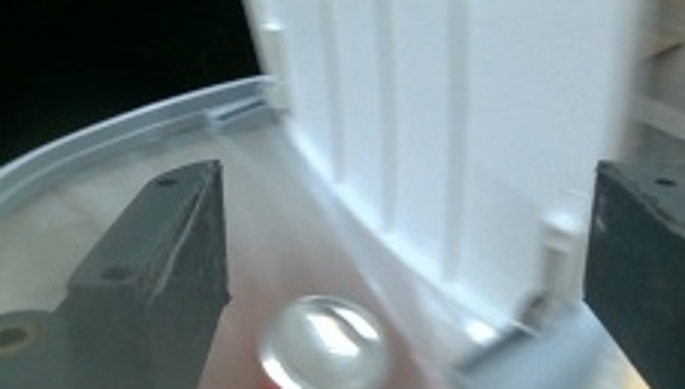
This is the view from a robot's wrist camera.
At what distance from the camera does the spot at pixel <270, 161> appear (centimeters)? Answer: 26.4 cm
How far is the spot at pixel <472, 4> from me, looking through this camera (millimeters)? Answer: 155 mm
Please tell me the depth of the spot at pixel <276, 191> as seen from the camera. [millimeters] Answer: 259 mm
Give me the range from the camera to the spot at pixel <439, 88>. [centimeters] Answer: 17.8 cm
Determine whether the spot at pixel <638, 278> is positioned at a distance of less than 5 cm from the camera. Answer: No
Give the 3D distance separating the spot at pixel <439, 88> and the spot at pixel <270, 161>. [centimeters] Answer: 10.3 cm
